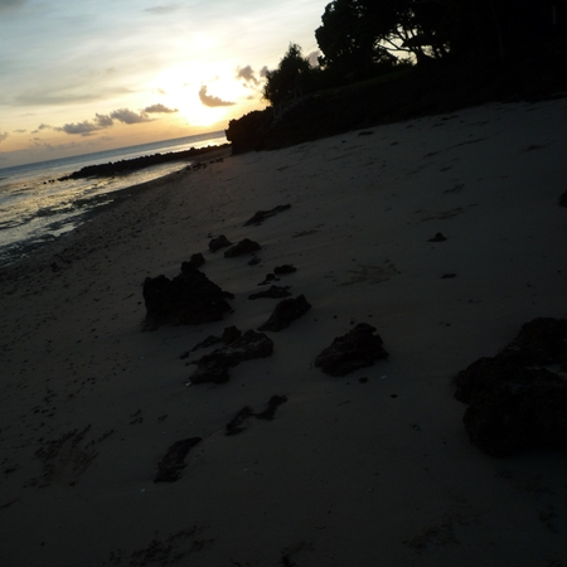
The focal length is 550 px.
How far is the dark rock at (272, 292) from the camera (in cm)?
503.0
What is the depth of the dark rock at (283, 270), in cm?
545.1
